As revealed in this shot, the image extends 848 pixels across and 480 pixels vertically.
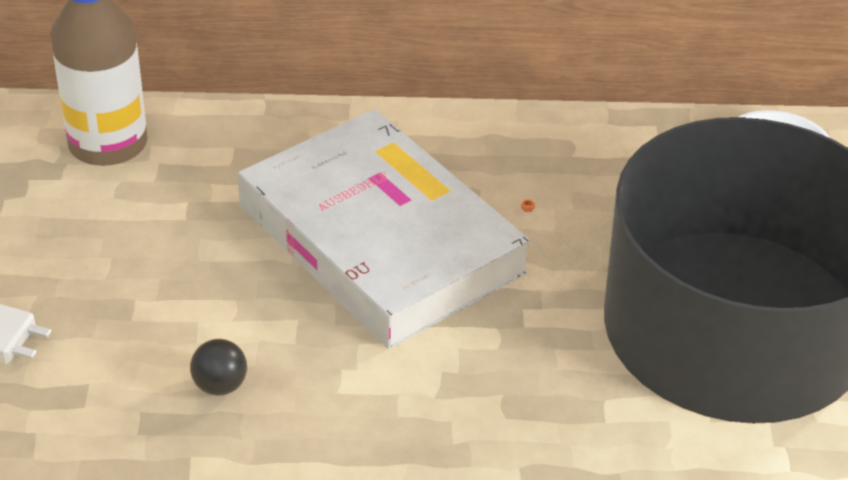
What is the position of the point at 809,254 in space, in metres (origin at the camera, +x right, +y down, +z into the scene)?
(0.295, 0.011, 1.269)

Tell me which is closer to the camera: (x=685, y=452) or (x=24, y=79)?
(x=685, y=452)

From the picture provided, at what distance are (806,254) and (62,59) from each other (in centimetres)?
59.0

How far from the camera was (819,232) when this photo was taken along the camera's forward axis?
1251 millimetres

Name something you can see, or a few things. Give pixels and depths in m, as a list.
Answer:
- book (383, 226): 1.241 m

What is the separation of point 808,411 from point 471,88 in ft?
2.339

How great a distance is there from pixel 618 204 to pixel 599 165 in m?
0.210

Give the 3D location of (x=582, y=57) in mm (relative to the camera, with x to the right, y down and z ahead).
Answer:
(167, -192, 1746)

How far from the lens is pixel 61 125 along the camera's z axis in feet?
4.497

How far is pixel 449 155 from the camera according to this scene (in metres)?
1.356

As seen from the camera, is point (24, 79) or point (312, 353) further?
point (24, 79)

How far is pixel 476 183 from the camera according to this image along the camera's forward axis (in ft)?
4.367

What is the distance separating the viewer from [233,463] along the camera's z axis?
1116mm

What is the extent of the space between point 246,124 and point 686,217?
0.373 metres

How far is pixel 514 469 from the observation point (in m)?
1.118

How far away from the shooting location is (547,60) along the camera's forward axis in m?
1.748

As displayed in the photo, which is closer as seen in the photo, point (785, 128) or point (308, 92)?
point (785, 128)

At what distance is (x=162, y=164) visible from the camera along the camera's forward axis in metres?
1.338
